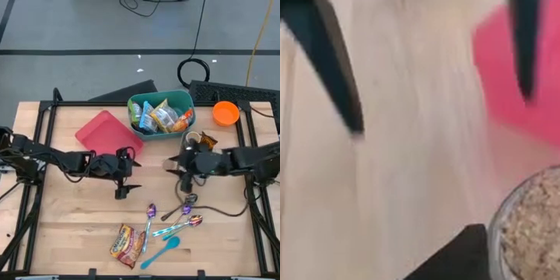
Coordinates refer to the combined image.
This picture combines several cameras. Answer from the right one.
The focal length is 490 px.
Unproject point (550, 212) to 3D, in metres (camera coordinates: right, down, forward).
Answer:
(0.025, 0.014, 0.093)

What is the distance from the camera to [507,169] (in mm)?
338

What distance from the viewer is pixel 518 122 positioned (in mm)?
353

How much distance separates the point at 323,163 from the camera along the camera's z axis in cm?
35.9

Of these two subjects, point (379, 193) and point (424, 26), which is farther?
point (424, 26)

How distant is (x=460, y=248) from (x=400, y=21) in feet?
1.256

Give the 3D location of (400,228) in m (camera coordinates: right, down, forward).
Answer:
(-0.010, 0.056, 0.319)

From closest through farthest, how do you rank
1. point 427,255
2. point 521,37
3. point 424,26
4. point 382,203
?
point 521,37 → point 427,255 → point 382,203 → point 424,26

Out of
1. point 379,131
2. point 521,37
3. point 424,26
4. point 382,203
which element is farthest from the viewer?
point 424,26

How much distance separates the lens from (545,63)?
1.314ft

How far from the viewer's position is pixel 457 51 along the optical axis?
42.3 cm

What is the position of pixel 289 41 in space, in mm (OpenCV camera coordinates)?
(-105, -82, 447)

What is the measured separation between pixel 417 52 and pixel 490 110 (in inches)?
3.70

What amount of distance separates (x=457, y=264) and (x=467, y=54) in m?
0.350

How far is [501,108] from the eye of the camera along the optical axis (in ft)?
1.173

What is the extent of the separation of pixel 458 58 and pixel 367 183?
138mm

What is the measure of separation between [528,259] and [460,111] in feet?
0.959

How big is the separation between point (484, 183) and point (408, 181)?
0.168 feet

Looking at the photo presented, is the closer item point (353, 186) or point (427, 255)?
point (427, 255)

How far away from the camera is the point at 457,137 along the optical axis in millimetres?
361

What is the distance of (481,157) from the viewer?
0.348 meters

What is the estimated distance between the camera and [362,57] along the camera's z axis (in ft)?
1.401

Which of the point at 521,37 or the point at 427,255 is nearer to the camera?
the point at 521,37
